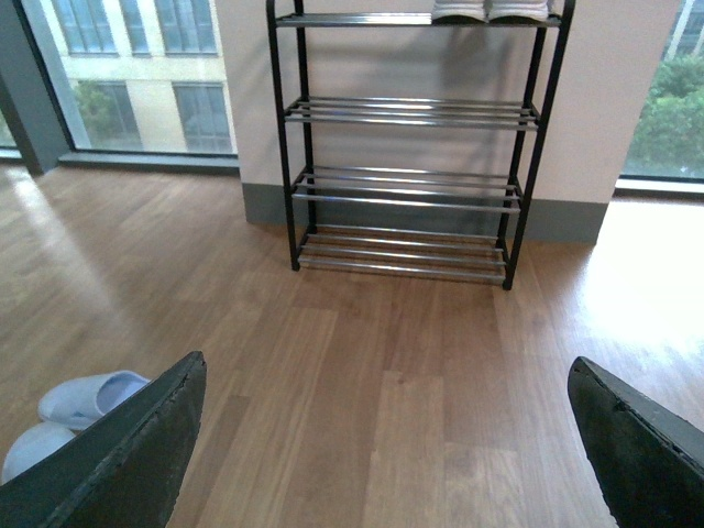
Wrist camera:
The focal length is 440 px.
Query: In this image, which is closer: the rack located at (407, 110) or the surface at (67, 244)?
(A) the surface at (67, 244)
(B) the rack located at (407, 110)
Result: B
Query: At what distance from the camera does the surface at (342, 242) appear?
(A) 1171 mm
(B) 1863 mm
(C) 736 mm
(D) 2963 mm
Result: A
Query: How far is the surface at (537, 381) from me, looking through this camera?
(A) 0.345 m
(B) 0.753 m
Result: B
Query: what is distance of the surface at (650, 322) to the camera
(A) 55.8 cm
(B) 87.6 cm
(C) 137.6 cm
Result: B
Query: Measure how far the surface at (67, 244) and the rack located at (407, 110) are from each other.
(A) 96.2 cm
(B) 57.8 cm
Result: A
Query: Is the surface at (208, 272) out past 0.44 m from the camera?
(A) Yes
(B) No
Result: A
